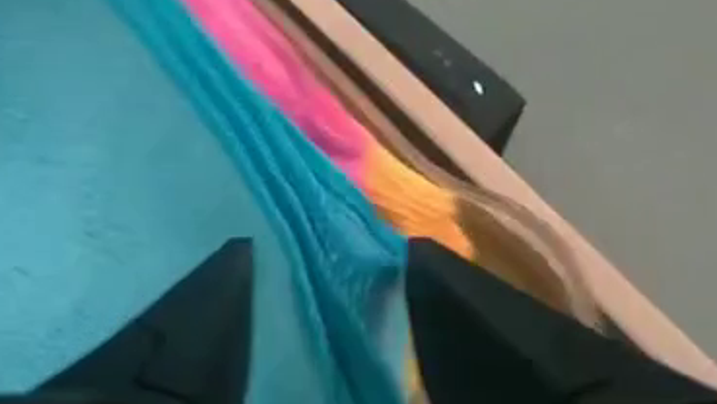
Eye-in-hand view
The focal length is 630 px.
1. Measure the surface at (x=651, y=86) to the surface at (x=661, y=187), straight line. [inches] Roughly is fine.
It comes to 8 in.
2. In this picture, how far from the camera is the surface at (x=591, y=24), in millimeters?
I'd estimate 1233 mm.
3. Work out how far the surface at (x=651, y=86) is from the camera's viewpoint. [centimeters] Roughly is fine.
120 cm from the camera.
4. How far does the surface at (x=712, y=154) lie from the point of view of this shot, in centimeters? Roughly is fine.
About 115 cm from the camera.
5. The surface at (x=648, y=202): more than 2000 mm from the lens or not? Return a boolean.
False
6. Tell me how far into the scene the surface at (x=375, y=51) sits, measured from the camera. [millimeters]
About 275 mm.
